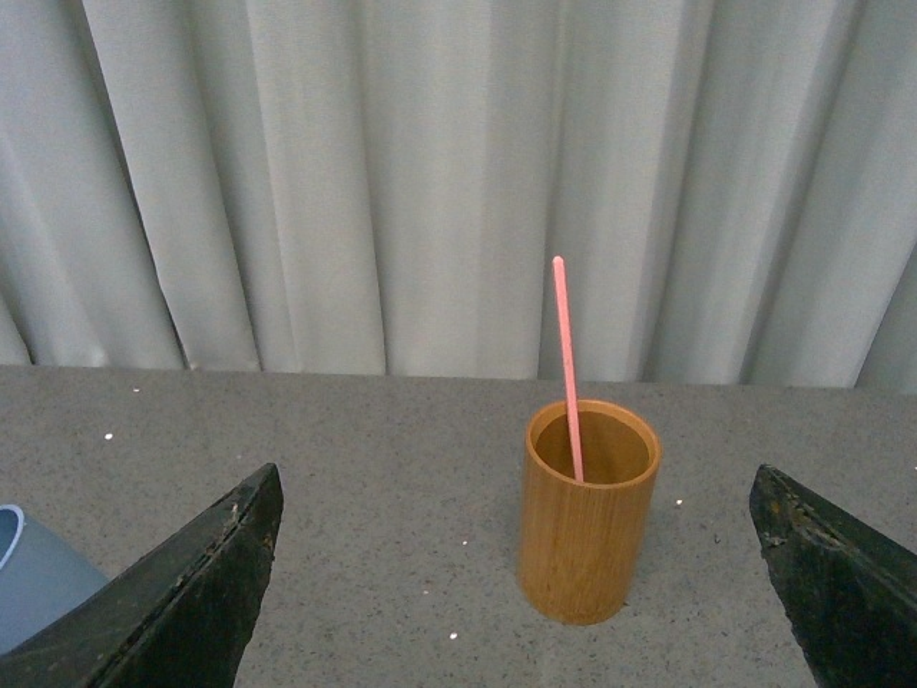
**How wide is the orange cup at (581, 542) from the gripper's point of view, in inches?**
2.9

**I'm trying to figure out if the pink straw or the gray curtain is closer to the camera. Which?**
pink straw

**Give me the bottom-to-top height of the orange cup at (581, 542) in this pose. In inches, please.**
5.1

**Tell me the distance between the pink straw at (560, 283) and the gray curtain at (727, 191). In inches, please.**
11.5

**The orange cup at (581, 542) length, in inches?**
5.8

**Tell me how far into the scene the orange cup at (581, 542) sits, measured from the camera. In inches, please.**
13.2

